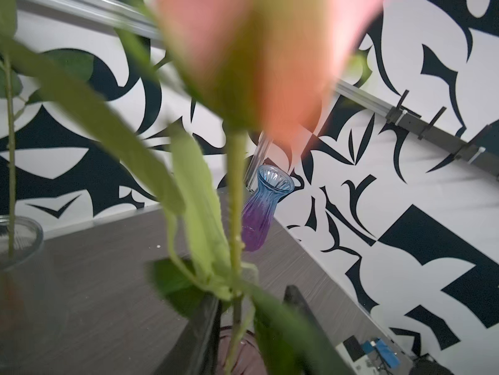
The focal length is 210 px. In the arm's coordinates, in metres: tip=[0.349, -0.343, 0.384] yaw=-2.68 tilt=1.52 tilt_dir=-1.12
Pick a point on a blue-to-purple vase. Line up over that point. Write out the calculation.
Blue-to-purple vase: at (264, 208)
Spot straight below the gripper: (248, 300)
Error right in the image ≈ 0.122 m
Error up in the image ≈ 0.376 m
Image right, in the arm's axes = (cos(yaw), sin(yaw)) = (cos(-2.68), sin(-2.68)) = (-0.895, -0.445)
Image up, in the arm's axes = (-sin(yaw), cos(yaw)) = (0.445, -0.895)
Move = error right * image right + error up * image up = 0.122 * (-0.895, -0.445) + 0.376 * (0.445, -0.895) = (0.058, -0.391) m
Target = tip + move = (0.349, -0.343) + (0.058, -0.391) = (0.407, -0.734) m
Length of the move = sqrt(0.058^2 + (-0.391)^2) = 0.395 m
Lined up before moving (within 0.02 m)? 0.395 >= 0.02, so no
